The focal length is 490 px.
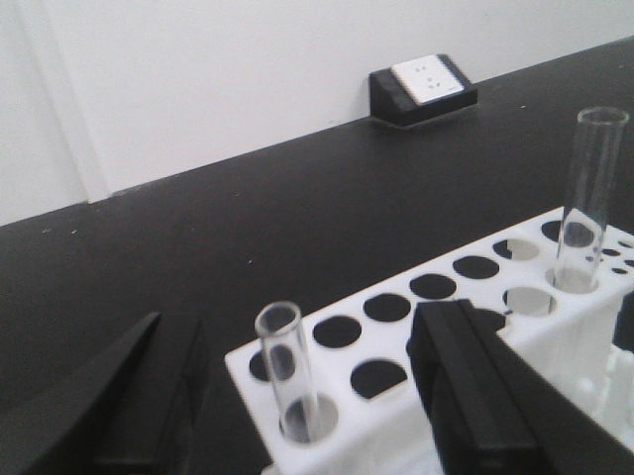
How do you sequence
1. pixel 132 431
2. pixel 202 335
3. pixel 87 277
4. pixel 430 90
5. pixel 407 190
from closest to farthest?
1. pixel 132 431
2. pixel 202 335
3. pixel 87 277
4. pixel 407 190
5. pixel 430 90

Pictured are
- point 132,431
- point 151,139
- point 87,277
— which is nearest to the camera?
point 132,431

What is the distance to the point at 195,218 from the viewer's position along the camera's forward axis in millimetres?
575

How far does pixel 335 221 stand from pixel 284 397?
355 mm

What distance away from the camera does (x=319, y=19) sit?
27.94 inches

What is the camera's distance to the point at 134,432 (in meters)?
0.078

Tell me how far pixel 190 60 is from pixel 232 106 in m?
0.084

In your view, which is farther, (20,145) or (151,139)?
(151,139)

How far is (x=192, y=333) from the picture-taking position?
0.106 metres

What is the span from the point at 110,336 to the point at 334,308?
24.5 cm

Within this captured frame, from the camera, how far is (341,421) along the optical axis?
19.0 centimetres

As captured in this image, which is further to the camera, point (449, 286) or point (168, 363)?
point (449, 286)

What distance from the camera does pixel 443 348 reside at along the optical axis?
95mm

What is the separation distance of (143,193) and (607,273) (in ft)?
1.826

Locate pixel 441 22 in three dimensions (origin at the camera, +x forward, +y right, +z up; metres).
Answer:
(0.809, 0.219, 0.325)

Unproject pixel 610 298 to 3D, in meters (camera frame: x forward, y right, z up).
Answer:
(0.234, 0.143, -0.038)

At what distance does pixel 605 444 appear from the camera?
2.72 inches

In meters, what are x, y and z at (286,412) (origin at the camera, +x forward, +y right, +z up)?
(0.181, -0.008, -0.071)

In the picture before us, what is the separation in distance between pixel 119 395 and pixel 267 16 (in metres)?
0.664

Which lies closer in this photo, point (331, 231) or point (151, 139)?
point (331, 231)

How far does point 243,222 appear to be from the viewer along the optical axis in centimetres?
55.2

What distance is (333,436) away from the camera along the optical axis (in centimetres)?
18.5

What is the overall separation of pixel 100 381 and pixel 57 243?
54.2 cm
